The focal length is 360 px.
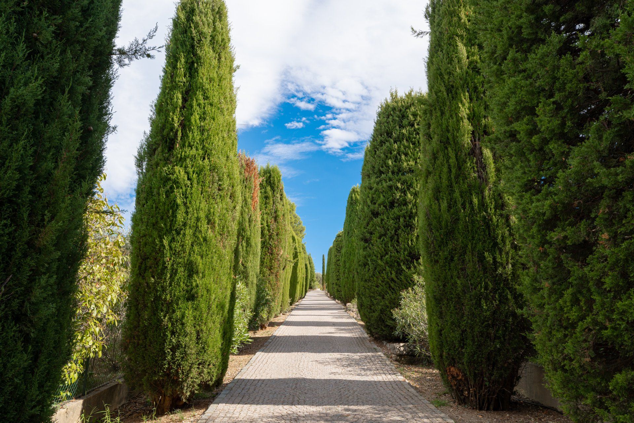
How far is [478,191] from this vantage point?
4688mm

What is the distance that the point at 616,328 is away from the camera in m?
2.26

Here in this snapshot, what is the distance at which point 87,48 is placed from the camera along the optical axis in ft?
9.51

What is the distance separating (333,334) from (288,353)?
10.4 ft

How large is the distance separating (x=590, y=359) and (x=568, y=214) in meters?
1.00

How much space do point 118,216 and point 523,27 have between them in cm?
504

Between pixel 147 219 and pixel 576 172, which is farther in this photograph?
pixel 147 219

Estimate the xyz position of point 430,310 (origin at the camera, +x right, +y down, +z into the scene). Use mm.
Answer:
(1623, 1424, 5109)

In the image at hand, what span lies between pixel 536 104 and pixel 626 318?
168 centimetres

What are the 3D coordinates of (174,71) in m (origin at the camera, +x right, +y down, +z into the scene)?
(-2.07, -2.03, 5.16)

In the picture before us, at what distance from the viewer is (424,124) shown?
555 centimetres

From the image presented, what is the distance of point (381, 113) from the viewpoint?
10.2m

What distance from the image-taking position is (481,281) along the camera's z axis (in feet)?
14.7

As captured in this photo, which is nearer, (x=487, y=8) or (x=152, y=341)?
(x=487, y=8)

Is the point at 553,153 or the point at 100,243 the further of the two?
the point at 100,243

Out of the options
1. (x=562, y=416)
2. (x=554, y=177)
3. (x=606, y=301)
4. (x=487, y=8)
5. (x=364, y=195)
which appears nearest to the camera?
(x=606, y=301)

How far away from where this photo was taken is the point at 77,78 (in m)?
2.75

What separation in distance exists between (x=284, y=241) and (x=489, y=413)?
10.8 m

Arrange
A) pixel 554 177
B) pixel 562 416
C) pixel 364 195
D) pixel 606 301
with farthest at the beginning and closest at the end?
pixel 364 195 > pixel 562 416 > pixel 554 177 > pixel 606 301

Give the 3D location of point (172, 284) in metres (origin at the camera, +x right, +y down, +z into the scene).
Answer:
(-1.87, 0.94, 4.59)

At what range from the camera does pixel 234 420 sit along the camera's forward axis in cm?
421

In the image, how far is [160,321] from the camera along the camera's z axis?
4531mm

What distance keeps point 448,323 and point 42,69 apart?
4977 millimetres
